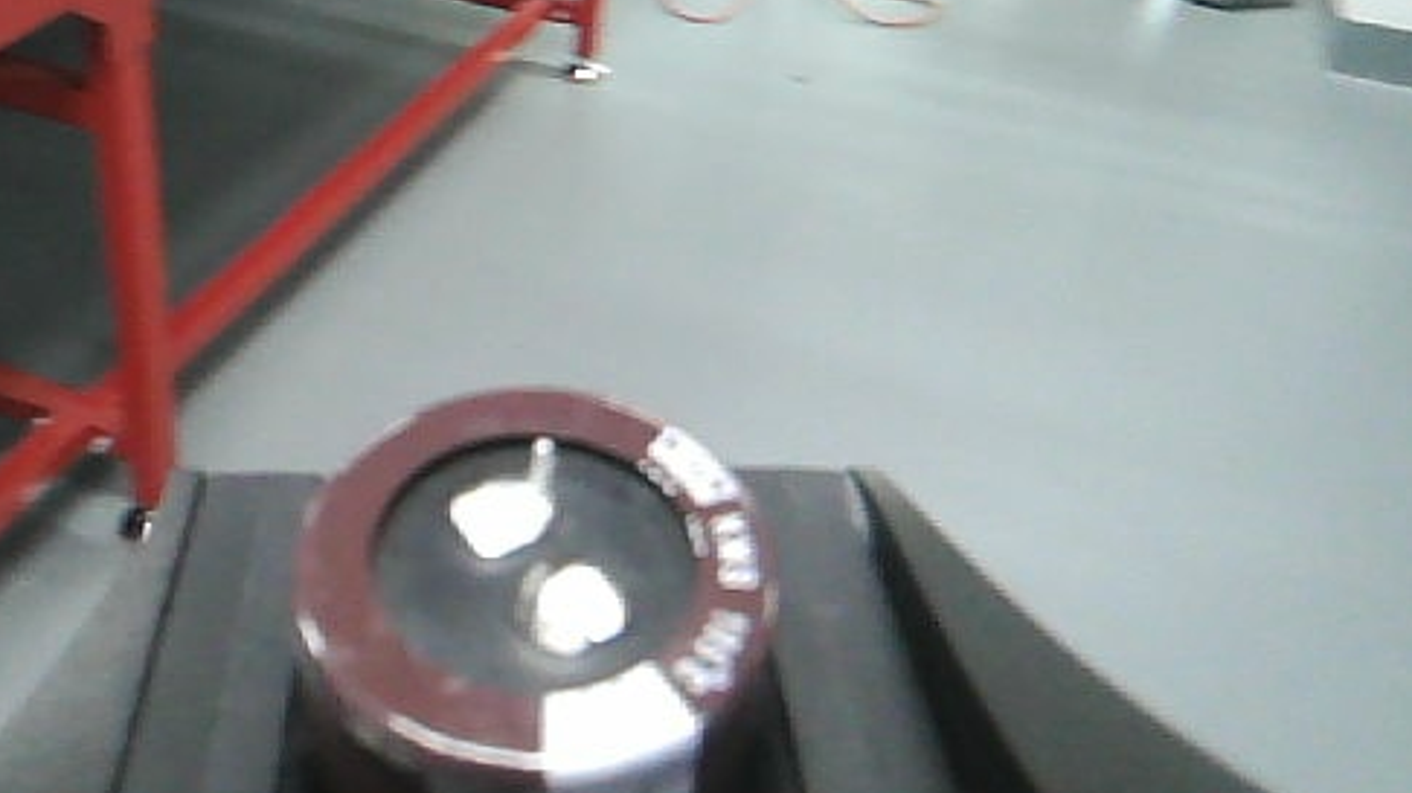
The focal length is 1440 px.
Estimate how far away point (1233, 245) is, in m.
2.231
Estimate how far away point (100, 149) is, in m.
1.351
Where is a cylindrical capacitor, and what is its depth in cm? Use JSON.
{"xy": [538, 582], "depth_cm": 9.0}
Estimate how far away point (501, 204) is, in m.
2.244
